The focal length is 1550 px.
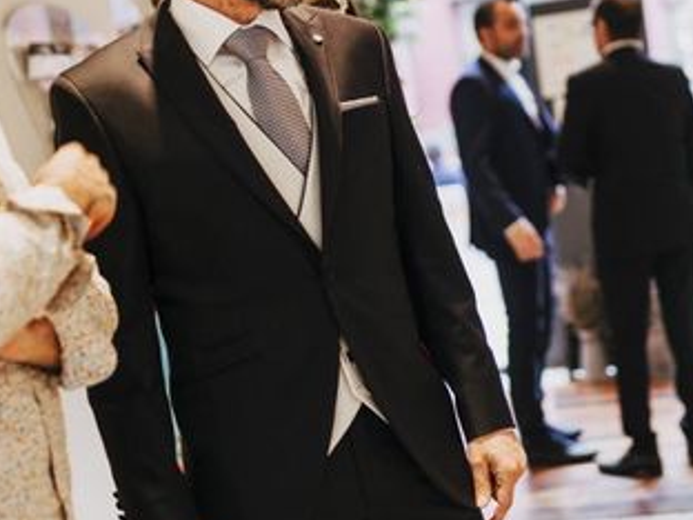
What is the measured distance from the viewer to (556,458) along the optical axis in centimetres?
584

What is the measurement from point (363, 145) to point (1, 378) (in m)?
0.60

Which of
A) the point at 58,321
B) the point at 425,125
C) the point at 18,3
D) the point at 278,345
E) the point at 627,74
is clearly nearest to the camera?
the point at 58,321

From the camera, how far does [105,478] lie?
14.9 feet

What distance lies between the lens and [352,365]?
192 centimetres

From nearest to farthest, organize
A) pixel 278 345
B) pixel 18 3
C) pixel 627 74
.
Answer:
pixel 278 345, pixel 18 3, pixel 627 74

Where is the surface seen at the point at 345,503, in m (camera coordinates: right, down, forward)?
(0.00, 0.30, 1.91)

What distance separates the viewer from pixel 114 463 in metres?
1.90

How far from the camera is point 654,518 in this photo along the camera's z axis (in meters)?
4.91

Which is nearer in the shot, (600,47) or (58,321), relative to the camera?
(58,321)

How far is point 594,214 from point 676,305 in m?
0.43

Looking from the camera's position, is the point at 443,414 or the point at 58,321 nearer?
the point at 58,321

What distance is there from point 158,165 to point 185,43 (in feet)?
0.58

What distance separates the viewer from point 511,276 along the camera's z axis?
18.6ft

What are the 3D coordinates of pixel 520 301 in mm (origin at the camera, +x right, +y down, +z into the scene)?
(642, 152, 5686)

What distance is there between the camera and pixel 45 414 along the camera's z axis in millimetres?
1646

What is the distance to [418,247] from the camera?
2.05m

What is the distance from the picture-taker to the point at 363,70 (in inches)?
80.3

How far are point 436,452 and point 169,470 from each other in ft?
1.07

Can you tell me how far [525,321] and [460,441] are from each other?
372cm

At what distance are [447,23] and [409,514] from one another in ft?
20.9

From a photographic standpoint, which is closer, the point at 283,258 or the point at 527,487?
the point at 283,258

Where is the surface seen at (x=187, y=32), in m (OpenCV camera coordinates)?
(-0.20, -0.29, 1.99)
